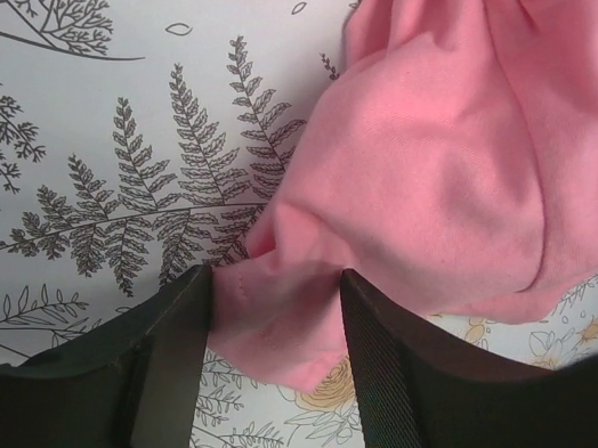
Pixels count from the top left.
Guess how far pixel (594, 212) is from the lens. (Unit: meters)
0.125 meters
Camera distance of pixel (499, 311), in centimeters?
19.0 centimeters
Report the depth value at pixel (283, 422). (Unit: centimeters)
19.3 centimeters
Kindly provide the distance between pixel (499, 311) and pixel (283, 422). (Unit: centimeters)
10.3 centimeters
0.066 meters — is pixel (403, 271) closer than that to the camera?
nope
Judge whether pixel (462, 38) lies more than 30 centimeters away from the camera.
nope
